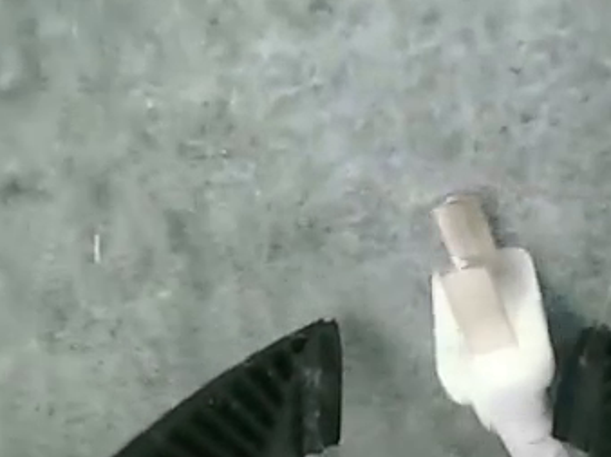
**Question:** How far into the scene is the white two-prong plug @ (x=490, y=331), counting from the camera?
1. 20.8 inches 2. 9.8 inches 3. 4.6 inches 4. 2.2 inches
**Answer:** 3

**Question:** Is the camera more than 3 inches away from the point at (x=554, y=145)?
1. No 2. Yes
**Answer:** 2

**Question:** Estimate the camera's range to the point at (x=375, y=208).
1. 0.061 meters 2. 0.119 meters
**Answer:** 2

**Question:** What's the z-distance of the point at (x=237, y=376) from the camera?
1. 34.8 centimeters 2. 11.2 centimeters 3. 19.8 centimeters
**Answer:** 2

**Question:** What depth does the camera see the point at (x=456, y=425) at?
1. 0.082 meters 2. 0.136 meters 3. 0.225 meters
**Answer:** 2

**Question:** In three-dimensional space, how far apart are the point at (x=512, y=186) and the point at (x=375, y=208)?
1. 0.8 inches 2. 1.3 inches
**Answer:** 1

